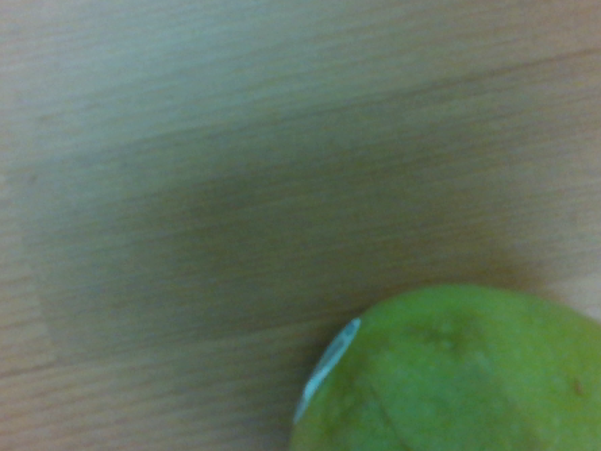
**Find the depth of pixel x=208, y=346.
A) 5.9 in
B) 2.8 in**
A

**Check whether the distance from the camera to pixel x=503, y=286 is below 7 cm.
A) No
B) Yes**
A

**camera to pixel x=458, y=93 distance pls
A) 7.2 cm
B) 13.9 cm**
B

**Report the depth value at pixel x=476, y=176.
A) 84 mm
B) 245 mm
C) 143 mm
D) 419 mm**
C

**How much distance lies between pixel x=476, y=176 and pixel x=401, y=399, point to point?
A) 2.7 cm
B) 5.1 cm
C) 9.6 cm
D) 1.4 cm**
B

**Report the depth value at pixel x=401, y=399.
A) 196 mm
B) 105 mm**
B

